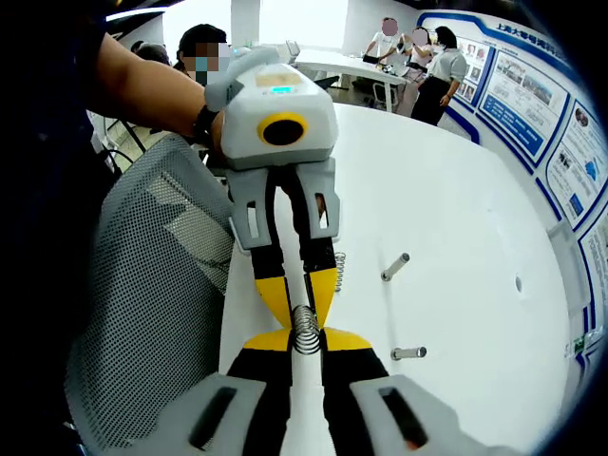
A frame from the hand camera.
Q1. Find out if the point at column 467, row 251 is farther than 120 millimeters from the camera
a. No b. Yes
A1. b. Yes

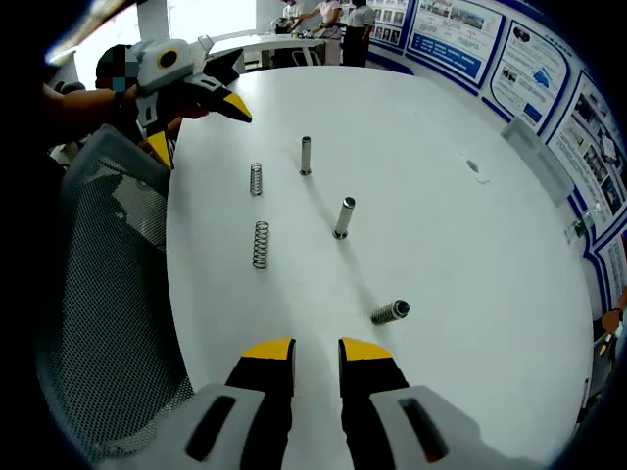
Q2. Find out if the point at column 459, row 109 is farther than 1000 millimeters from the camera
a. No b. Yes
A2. a. No

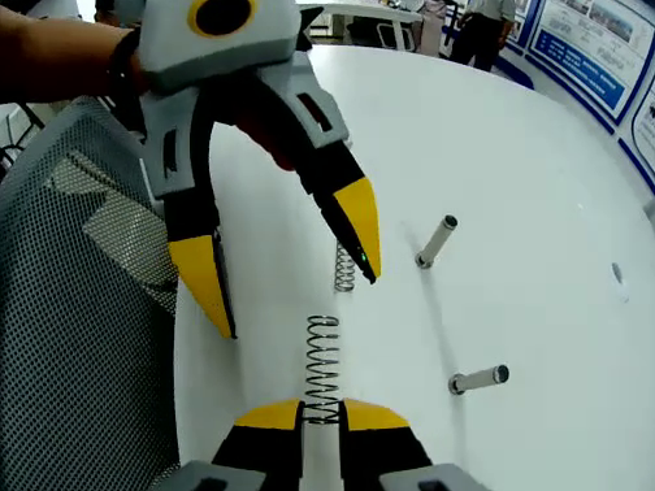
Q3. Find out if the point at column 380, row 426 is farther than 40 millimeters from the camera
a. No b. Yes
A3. b. Yes

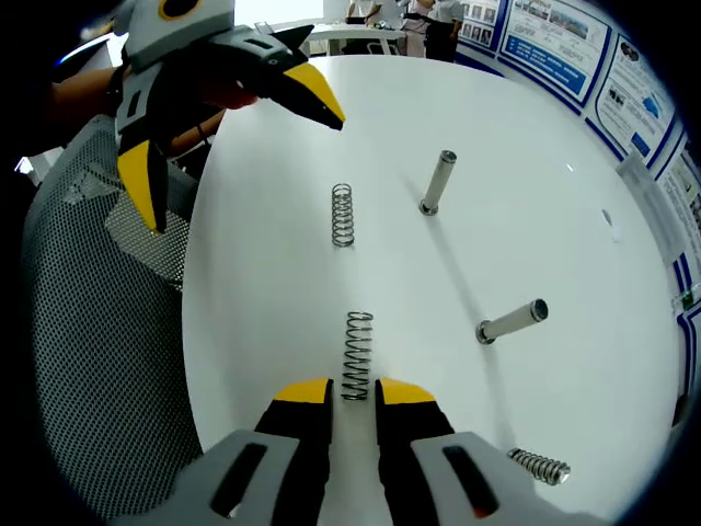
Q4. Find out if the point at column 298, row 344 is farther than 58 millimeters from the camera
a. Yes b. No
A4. a. Yes

